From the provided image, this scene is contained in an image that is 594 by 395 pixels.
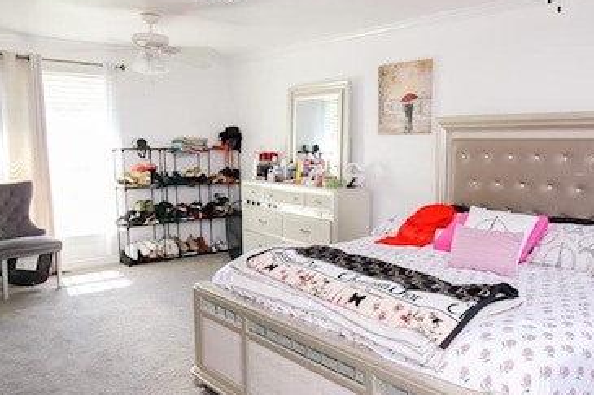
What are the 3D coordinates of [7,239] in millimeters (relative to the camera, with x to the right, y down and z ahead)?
(-2662, 402, 5161)

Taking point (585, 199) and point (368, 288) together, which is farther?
point (585, 199)

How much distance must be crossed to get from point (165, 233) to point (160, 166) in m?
0.81

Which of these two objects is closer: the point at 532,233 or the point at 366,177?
the point at 532,233

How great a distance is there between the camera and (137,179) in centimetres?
626

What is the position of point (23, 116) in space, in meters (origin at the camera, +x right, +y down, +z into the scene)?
(-2.66, -0.79, 5.52)

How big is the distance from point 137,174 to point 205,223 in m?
1.09

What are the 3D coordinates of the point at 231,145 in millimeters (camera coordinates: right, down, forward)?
(-794, -640, 6793)

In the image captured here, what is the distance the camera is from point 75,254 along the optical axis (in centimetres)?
610

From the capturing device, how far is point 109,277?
18.6ft

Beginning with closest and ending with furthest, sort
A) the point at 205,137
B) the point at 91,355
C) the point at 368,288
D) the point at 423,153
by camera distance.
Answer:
the point at 368,288, the point at 91,355, the point at 423,153, the point at 205,137

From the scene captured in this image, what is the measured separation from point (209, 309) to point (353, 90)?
2.83 m

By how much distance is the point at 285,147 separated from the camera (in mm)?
6016

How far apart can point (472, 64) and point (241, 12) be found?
183 centimetres

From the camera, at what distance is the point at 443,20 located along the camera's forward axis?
419 cm

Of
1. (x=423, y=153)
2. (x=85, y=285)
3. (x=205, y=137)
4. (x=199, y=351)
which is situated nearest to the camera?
(x=199, y=351)

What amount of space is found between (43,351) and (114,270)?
7.56ft

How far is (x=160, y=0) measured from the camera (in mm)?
3975

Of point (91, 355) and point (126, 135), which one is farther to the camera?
point (126, 135)

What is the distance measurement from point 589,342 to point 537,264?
121 cm

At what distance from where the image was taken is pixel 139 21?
4727 mm

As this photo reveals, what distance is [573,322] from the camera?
6.21 feet

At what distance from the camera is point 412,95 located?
4.44 m
